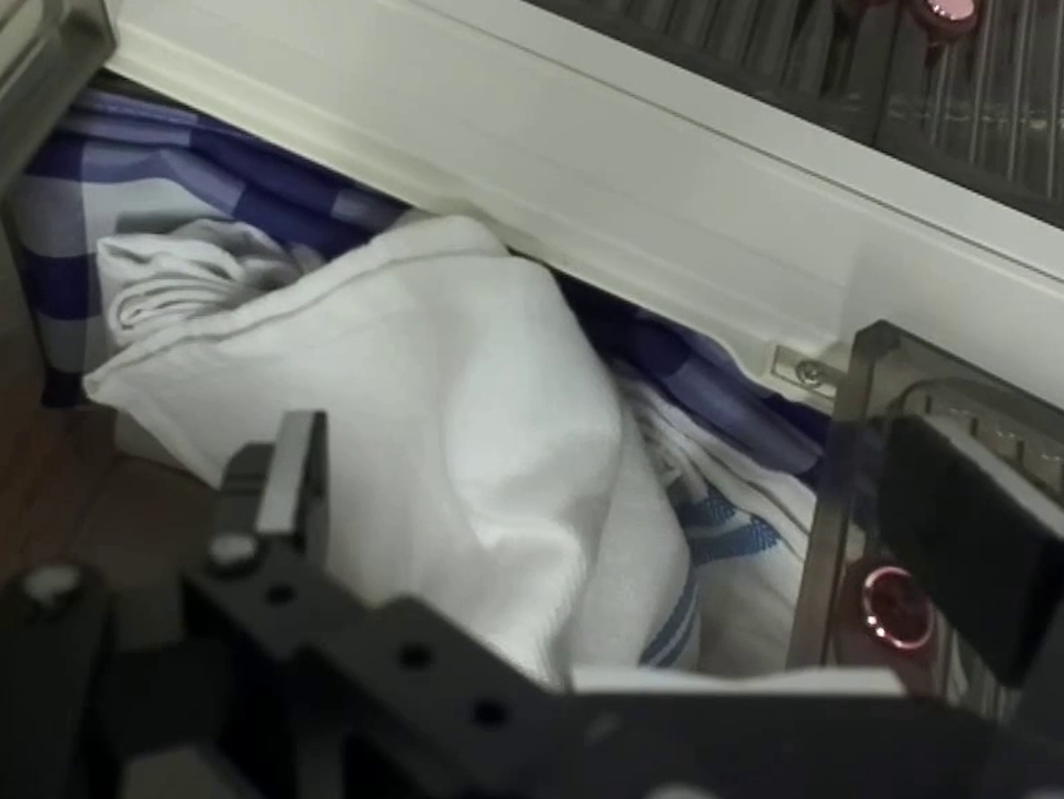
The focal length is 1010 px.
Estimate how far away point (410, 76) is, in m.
0.251
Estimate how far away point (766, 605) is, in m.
0.300
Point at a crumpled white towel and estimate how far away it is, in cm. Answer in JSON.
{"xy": [465, 376], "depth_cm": 23.3}
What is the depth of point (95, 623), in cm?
10.1
